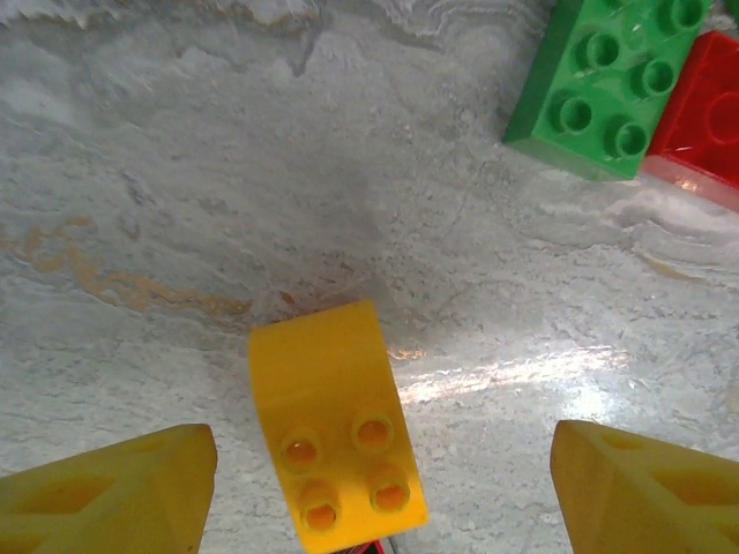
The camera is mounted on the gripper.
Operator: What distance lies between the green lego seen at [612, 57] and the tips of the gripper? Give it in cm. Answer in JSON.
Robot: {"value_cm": 10.7}
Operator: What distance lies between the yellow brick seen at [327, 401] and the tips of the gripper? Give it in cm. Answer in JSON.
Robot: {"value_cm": 1.5}
